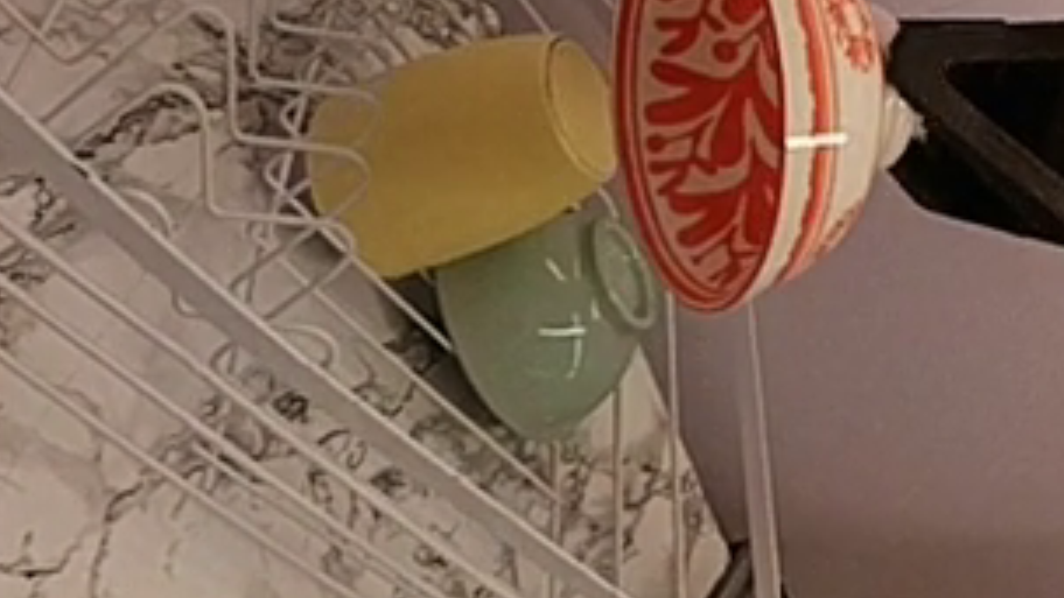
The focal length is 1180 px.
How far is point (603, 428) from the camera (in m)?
0.641
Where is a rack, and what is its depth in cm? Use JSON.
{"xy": [71, 26], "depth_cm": 38.5}
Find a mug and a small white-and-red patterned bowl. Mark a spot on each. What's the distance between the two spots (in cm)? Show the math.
Mug: pixel (474, 145), depth ≈ 42.1 cm
Small white-and-red patterned bowl: pixel (764, 120), depth ≈ 27.7 cm
Offset across the image ≈ 8.9 cm
Depth offset = 42.1 - 27.7 = 14.4 cm
Total distance = √(offset across the image² + depth offset²) = √(8.9² + 14.4²) = 16.9 cm
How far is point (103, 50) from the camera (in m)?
0.396
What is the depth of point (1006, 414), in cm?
68.7
